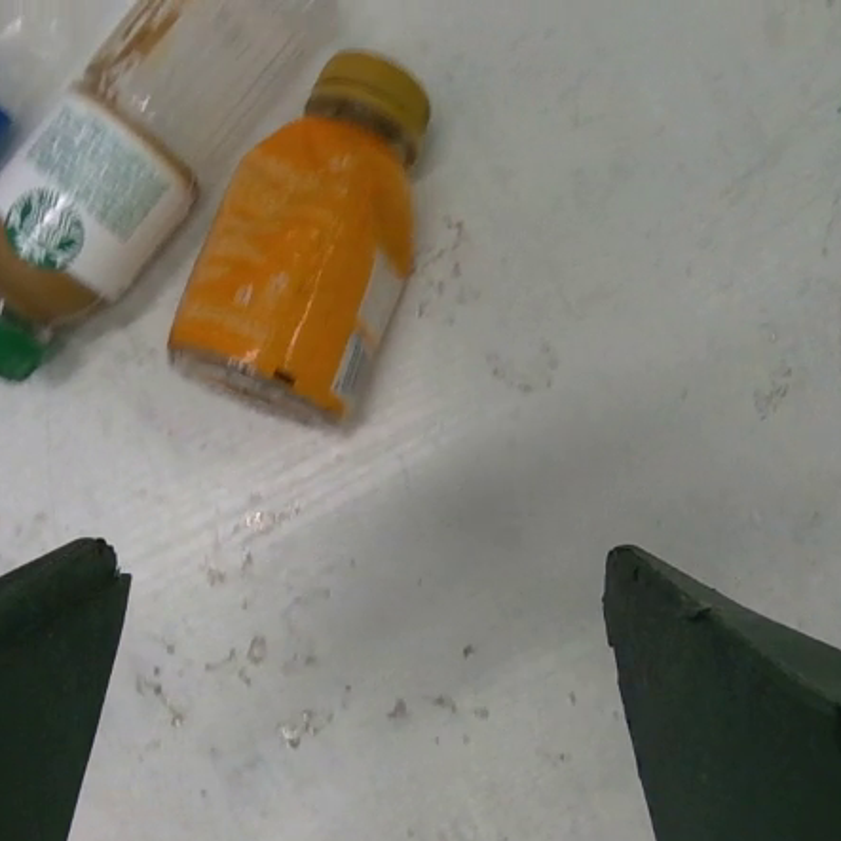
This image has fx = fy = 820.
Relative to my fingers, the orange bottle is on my left.
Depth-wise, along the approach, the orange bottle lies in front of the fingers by 11.7 centimetres.
